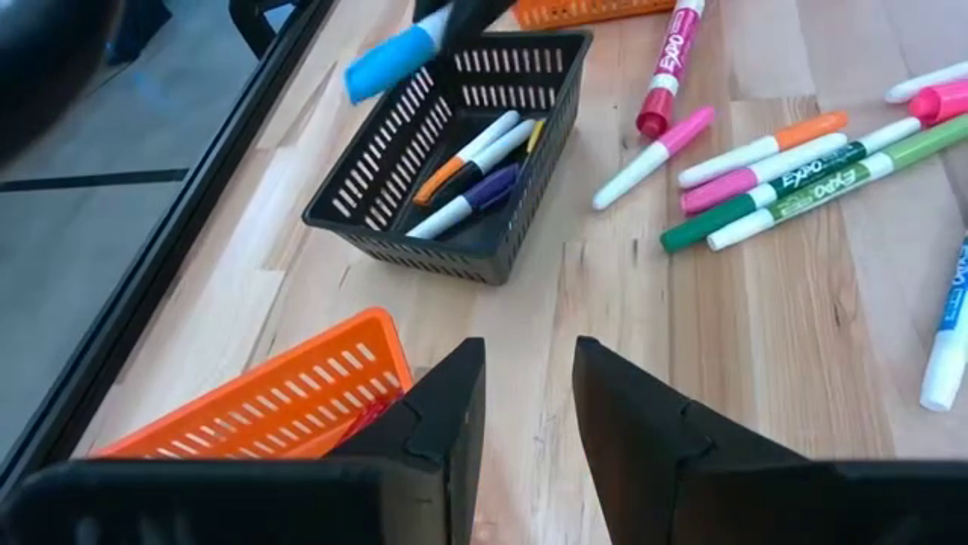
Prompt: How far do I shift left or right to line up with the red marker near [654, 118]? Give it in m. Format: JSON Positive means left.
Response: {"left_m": -0.085}

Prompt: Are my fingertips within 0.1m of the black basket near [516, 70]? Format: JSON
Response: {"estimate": false}

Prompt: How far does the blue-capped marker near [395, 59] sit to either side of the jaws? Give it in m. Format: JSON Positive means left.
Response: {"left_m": 0.044}

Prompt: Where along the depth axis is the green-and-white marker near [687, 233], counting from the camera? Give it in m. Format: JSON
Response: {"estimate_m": 0.234}

